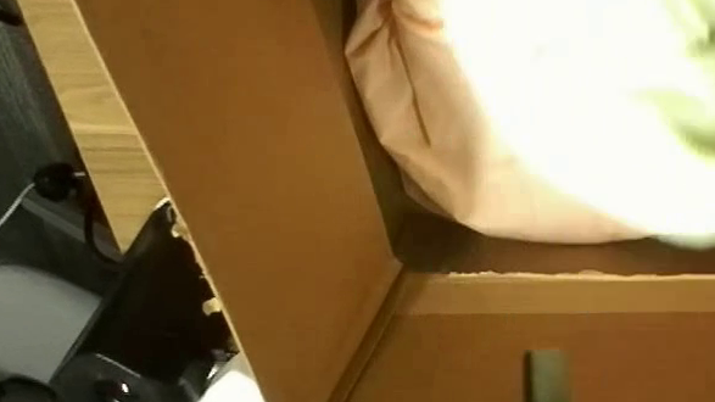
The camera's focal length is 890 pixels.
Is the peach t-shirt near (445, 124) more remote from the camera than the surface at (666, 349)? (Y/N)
Y

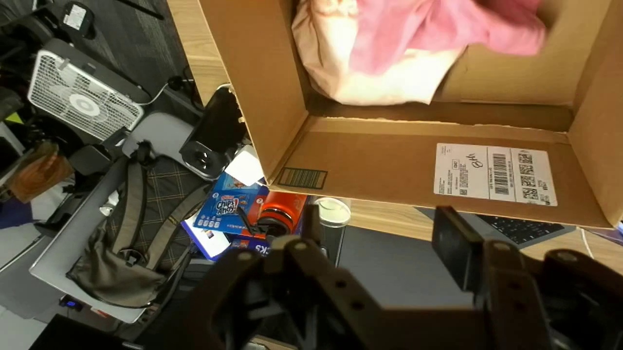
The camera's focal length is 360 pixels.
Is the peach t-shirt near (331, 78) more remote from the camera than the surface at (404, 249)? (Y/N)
N

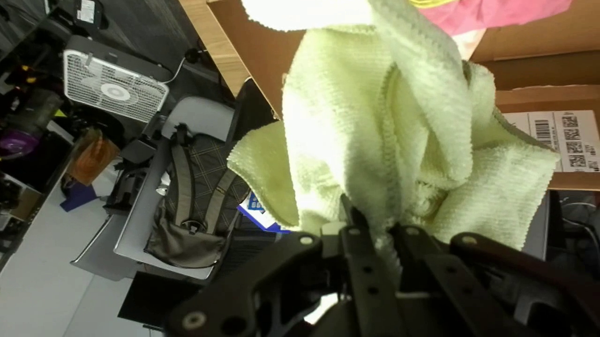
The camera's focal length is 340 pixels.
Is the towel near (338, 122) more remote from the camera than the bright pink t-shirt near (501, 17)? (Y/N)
N

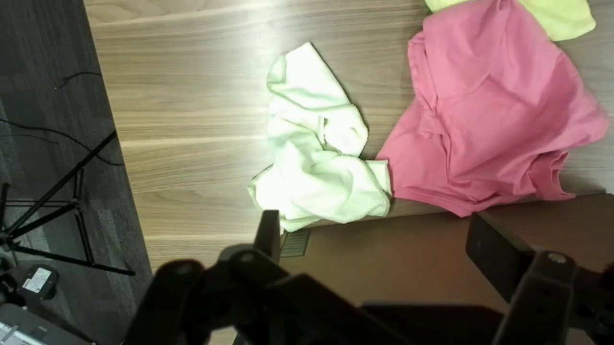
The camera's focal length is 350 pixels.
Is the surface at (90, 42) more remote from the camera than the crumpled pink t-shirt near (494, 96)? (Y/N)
Y

